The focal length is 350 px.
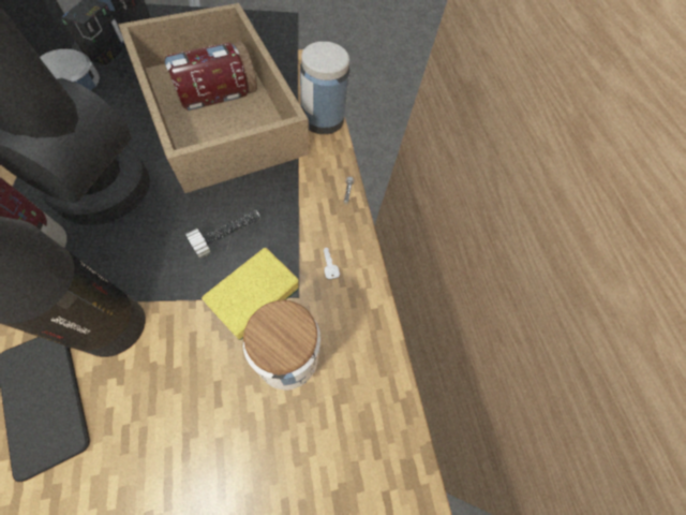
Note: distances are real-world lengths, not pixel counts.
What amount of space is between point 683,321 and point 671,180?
0.138 meters

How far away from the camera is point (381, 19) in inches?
91.06

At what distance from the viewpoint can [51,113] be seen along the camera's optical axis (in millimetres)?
374

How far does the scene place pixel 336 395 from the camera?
42.0cm

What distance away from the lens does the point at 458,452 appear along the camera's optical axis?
0.915 m

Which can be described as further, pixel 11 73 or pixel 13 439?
pixel 13 439

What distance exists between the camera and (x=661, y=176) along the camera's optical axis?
346 millimetres

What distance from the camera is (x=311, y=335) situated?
12.72 inches

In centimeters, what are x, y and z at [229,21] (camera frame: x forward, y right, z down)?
(62.8, -20.3, -42.2)

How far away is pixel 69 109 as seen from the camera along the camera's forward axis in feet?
1.285

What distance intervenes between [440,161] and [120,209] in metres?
0.632

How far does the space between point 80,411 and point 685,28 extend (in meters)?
0.701

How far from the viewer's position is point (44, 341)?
16.14 inches

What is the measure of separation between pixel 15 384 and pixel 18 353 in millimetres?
35

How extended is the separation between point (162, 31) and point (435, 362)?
3.160 feet

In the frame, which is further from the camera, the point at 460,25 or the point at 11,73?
the point at 460,25

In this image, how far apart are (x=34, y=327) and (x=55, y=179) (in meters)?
0.192

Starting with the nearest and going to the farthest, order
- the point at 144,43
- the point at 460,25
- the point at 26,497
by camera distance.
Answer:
the point at 26,497 < the point at 144,43 < the point at 460,25

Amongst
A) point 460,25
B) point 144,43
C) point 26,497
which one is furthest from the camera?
point 460,25

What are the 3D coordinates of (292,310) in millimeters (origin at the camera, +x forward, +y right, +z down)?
(332, -48, 50)

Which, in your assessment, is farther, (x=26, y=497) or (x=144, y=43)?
(x=144, y=43)

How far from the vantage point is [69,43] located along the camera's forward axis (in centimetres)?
164.2

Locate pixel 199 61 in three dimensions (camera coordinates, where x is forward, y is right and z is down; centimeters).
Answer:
(53.3, -21.8, -29.8)
